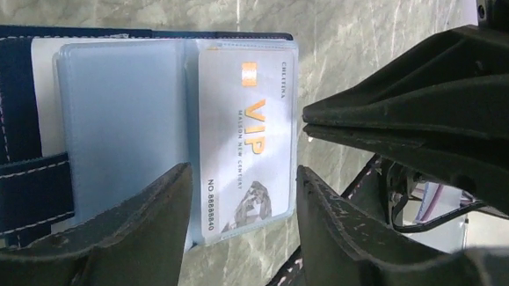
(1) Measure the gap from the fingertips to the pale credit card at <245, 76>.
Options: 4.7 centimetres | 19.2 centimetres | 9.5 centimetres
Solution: 4.7 centimetres
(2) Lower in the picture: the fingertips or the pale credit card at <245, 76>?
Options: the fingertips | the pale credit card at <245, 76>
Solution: the fingertips
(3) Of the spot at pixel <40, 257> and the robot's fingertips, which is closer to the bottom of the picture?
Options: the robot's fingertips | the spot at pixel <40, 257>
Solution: the spot at pixel <40, 257>
